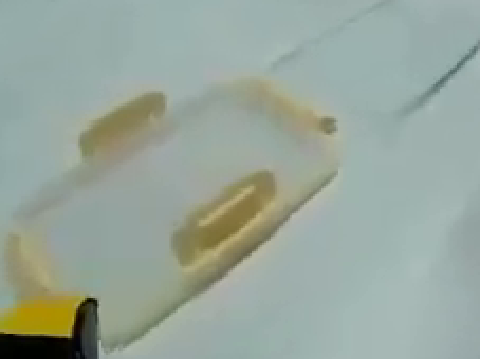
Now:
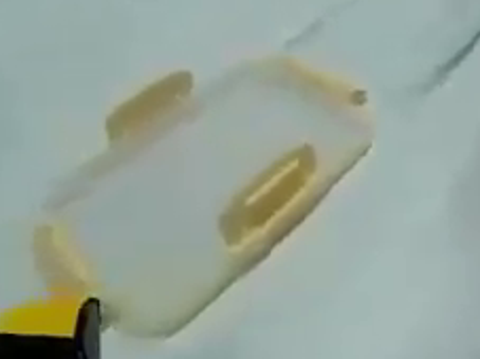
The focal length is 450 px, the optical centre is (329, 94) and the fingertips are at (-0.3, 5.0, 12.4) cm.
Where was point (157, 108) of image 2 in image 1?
[128, 128]
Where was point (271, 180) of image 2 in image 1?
[226, 204]
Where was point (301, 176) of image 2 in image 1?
[258, 201]
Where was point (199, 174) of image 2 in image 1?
[164, 194]
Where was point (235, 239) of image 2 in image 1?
[188, 260]
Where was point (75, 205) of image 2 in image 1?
[47, 215]
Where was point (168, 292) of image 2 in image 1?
[126, 305]
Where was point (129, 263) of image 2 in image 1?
[93, 274]
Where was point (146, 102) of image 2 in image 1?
[119, 121]
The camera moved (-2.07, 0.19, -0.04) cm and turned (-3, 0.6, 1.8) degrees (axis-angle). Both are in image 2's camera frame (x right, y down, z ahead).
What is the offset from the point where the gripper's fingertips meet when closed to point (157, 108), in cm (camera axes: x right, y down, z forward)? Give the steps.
In image 1: (128, 128)
Lens distortion: too large to triangulate
Estimated depth ≈ 24.8 cm
Right of the camera ≈ -10.0 cm
Down from the camera ≈ 0.9 cm
Offset = (right, down, depth) − fingertips = (-10.0, 0.9, 24.8) − (-0.3, 5.0, 12.4) = (-9.7, -4.1, 12.4) cm
Between the fingers? no
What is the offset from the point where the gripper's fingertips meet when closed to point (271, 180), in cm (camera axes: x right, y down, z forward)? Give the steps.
In image 1: (226, 204)
Lens distortion: small
With the camera's turn undone = (226, 204) rotated by (3, -0.6, -1.8) degrees = (225, 183)
Parallax in x = 225 − 271 = -46 px
Pixels from centre = 225 − 329 = -104 px
Depth = (focal length × move right − pixels from centre × move ahead) / parallax = (450 × (-2.07) − (-104) × (-0.04)) / (-46) = (-931.5 − 4.16) / (-46) = -935.66 / (-46) = 20.3 cm
Right of the camera = (x − centre x) × depth / focal length = (271 − 329) × 20.3 / 450 = -2.6 cm
Down from the camera = (y − centre y) × depth / focal length = (180 − 94) × 20.3 / 450 = 3.9 cm
Offset = (right, down, depth) − fingertips = (-2.6, 3.9, 20.3) − (-0.3, 5.0, 12.4) = (-2.3, -1.1, 7.9) cm
Between the fingers? no
